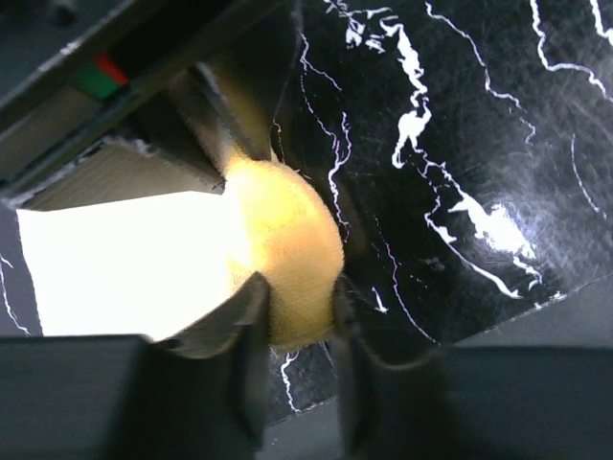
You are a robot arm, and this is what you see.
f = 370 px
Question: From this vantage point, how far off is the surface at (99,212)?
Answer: 0.178 m.

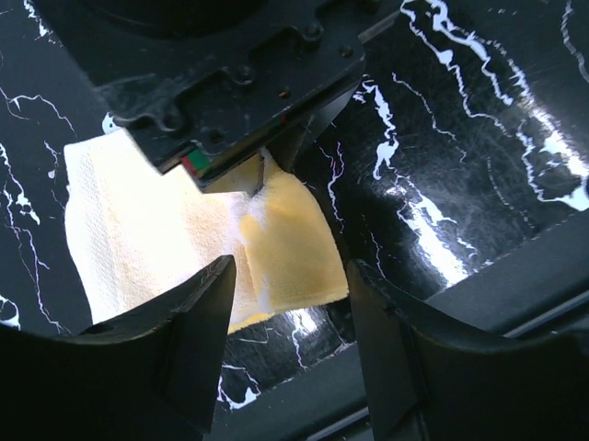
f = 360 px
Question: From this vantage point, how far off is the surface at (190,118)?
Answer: 0.084 m.

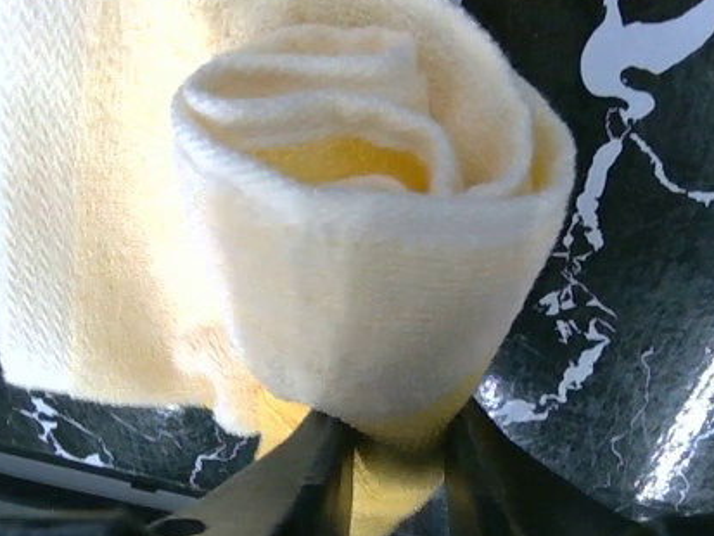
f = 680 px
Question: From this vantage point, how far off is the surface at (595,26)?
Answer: 0.118 m.

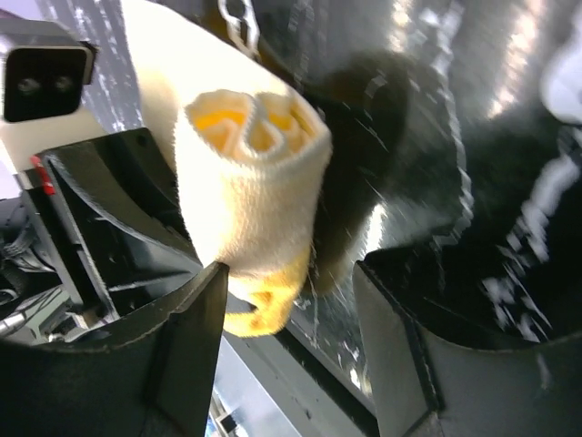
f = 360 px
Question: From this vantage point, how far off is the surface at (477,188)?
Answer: 0.094 m.

